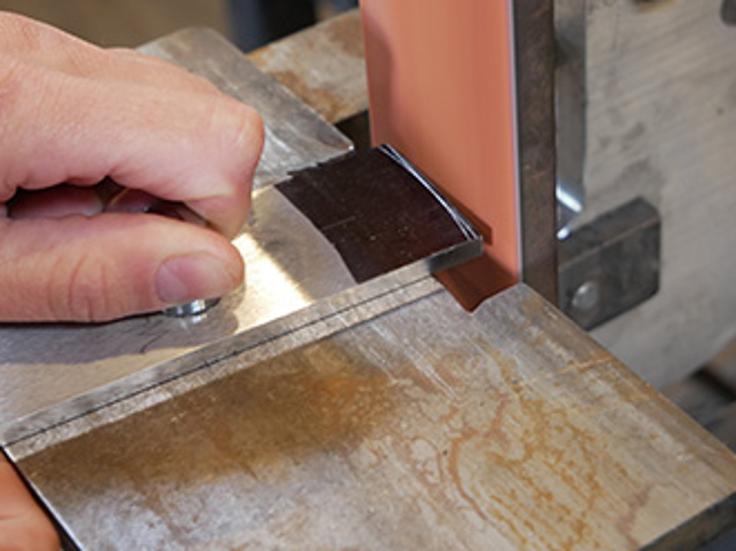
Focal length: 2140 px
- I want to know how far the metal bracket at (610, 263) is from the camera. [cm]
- 52.0 cm
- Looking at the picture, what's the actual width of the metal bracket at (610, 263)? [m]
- 0.034 m
